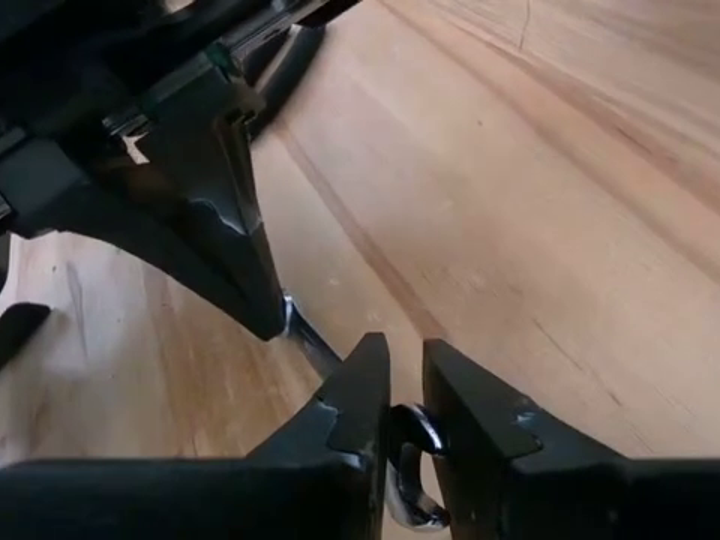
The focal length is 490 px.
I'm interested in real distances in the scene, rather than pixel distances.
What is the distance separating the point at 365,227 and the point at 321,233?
0.058 feet

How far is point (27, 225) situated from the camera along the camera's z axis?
0.425 ft

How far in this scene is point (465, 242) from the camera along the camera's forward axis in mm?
127

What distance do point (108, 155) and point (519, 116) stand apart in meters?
0.114

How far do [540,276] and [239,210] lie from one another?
83 millimetres

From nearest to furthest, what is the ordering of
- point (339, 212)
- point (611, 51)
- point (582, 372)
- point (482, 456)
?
point (482, 456)
point (582, 372)
point (611, 51)
point (339, 212)

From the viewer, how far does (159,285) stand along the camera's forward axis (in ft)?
0.655

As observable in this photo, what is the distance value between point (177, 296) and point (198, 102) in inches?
3.35

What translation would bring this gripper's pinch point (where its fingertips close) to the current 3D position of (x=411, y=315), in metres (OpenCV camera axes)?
(0.001, -0.008, 0.019)

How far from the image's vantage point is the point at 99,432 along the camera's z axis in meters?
0.189

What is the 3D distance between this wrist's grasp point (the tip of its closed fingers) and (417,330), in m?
0.017

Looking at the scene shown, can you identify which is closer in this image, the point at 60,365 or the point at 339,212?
the point at 339,212

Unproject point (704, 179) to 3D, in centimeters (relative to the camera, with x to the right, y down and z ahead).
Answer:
(7.5, -2.0, 10.3)

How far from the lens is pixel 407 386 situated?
121 mm

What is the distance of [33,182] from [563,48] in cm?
14.7

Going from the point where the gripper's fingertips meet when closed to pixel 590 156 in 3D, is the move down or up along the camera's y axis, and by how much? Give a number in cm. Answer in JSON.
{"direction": "up", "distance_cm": 4.8}

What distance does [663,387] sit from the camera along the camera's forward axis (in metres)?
0.093

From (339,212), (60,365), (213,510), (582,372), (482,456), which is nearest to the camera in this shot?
(213,510)

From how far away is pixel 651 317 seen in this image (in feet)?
0.323

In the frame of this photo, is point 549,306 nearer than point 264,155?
Yes

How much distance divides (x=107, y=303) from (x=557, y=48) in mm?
203

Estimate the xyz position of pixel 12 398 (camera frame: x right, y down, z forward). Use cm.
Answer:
(-16.9, 6.3, 23.7)

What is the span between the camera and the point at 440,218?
0.442 ft

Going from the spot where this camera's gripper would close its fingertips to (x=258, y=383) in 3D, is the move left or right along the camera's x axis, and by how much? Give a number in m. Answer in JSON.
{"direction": "left", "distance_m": 0.044}

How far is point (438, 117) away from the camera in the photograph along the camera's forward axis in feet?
0.491

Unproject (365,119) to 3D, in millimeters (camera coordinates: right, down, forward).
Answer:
(2, -52, 169)

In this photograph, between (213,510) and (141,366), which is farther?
(141,366)
